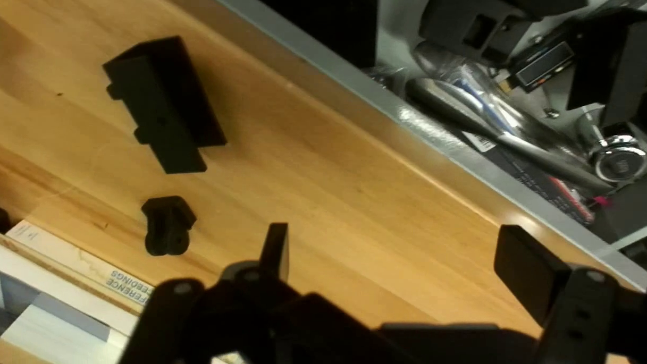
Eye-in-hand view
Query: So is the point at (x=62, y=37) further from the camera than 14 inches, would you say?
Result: No
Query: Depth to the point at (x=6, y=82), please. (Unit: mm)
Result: 283
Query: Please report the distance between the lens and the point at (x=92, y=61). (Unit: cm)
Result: 25.5
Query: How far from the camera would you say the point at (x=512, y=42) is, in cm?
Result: 31.9
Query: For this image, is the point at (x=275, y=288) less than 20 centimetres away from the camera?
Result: Yes
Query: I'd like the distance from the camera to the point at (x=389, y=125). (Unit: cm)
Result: 26.4
